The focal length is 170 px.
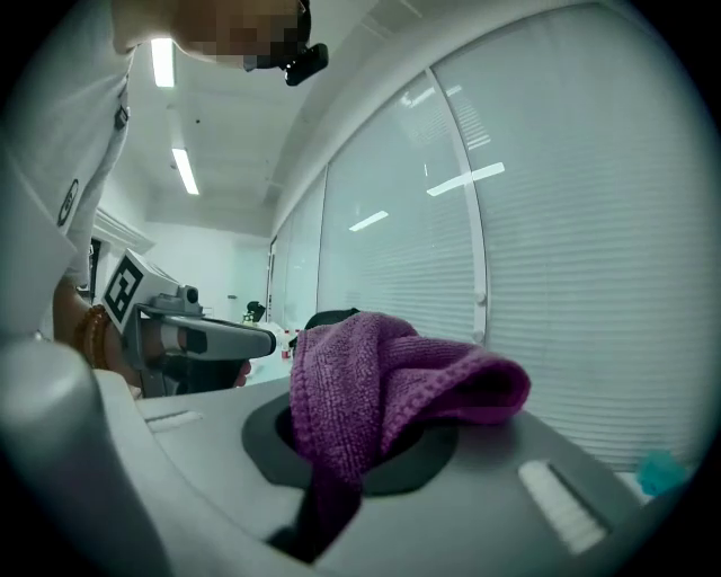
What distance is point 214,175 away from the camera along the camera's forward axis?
2581mm

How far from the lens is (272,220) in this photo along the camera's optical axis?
13.553 ft

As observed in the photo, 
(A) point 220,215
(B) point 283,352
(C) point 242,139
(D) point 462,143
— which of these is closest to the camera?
(D) point 462,143

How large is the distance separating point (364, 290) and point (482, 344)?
591 mm

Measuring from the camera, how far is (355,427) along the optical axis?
0.046 meters

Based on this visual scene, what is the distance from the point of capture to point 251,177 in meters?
2.915

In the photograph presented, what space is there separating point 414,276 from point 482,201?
35.6cm

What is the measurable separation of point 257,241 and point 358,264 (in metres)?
3.973

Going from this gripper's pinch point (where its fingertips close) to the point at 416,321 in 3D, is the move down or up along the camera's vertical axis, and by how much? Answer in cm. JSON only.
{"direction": "down", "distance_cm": 9.8}

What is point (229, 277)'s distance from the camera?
11.347 feet

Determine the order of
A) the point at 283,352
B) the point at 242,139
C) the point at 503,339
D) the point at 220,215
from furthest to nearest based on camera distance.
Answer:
the point at 220,215 → the point at 242,139 → the point at 283,352 → the point at 503,339

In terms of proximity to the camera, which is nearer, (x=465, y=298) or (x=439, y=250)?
(x=465, y=298)

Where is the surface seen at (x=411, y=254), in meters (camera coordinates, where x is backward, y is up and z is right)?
(-0.655, 0.112, 0.225)

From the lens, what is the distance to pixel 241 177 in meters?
2.847

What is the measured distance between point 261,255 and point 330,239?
3487 millimetres

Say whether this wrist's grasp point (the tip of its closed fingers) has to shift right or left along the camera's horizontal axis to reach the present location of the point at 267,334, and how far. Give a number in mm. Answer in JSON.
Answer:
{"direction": "left", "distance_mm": 78}

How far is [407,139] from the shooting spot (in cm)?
68.0

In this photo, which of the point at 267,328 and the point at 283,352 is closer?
the point at 283,352

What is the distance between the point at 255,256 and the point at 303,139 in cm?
287.1

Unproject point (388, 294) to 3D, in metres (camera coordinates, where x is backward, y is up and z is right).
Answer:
(-0.747, -0.056, 0.146)

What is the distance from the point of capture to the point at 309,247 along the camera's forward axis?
162.6 cm

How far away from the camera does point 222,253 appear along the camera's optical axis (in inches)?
133.36

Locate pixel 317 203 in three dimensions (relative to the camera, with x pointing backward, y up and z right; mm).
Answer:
(-1582, 781, -379)

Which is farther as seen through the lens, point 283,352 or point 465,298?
point 283,352

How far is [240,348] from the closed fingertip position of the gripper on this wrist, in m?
0.092

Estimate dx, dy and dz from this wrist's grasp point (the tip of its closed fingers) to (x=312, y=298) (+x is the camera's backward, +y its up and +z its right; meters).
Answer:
(-1.341, -0.086, -0.363)

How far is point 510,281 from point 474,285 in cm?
10.5
